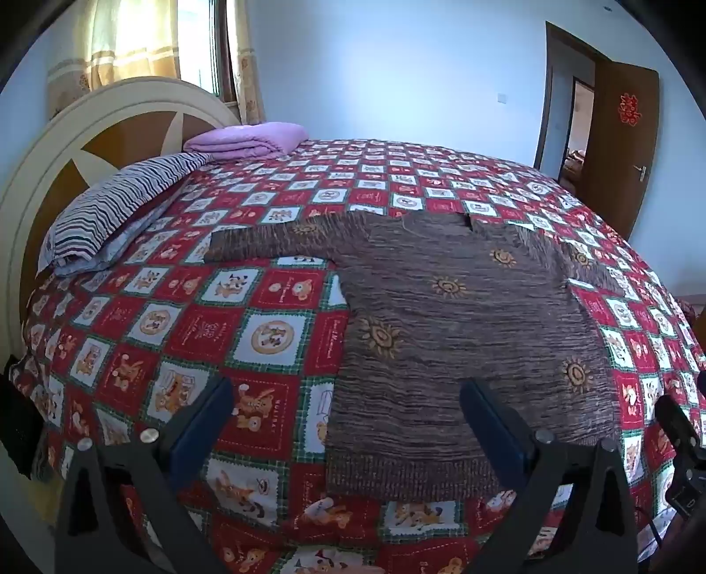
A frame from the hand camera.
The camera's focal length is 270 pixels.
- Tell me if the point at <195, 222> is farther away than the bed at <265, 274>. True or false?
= true
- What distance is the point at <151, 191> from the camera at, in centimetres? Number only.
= 55.0
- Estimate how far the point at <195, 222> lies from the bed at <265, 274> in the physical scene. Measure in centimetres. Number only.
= 33.9
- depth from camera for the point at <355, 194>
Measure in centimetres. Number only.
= 64.5
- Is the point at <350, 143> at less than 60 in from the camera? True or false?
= true
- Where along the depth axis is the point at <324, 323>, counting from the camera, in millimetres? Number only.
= 336
